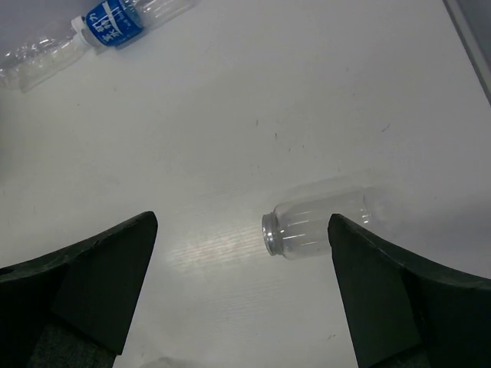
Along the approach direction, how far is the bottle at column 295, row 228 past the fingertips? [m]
Roughly 0.134 meters.
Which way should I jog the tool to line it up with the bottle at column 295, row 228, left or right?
Right for the bottle at column 295, row 228.
